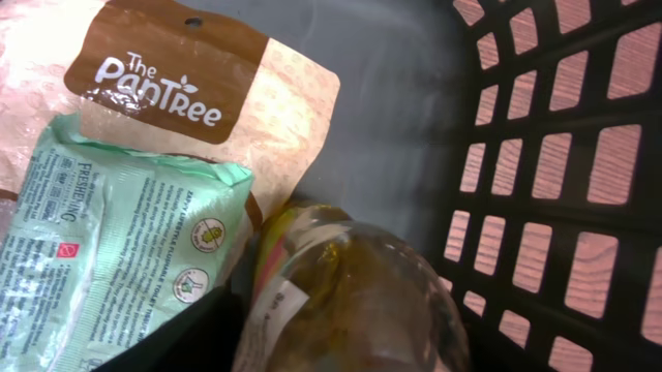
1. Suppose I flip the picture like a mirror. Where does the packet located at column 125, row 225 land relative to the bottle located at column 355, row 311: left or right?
right
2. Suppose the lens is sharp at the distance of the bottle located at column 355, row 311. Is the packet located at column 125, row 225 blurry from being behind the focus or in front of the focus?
behind the focus
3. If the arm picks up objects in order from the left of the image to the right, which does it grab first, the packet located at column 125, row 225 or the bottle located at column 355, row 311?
the packet
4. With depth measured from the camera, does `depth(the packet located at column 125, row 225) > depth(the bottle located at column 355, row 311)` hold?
yes
